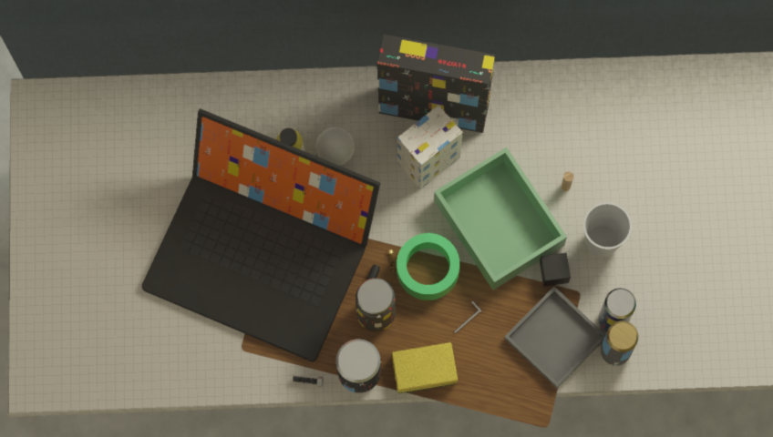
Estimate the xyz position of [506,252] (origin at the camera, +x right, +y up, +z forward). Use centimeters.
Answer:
(20.8, -5.9, 389.6)

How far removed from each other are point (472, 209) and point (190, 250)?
49.8cm

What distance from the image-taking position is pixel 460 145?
386.1cm

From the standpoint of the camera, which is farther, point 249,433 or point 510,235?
point 249,433

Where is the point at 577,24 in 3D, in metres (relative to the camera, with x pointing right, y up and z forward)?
(0.342, 0.348, 4.008)

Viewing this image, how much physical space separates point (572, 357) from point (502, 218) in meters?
0.272

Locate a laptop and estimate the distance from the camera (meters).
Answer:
[263,238], 3.898 meters

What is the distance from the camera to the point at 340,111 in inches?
156.15

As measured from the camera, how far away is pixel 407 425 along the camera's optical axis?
4.682 metres

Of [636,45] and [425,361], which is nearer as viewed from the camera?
[425,361]

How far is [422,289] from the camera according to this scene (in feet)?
12.583

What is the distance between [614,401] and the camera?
4.691 meters

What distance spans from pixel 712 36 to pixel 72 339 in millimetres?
1283

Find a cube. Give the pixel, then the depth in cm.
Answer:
(554, 269), 384.5 cm

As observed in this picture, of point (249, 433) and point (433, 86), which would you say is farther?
point (249, 433)

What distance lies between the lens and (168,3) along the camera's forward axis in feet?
12.558

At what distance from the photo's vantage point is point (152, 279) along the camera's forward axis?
12.734ft

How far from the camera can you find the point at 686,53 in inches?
165.01

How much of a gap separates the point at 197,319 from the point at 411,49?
24.05 inches
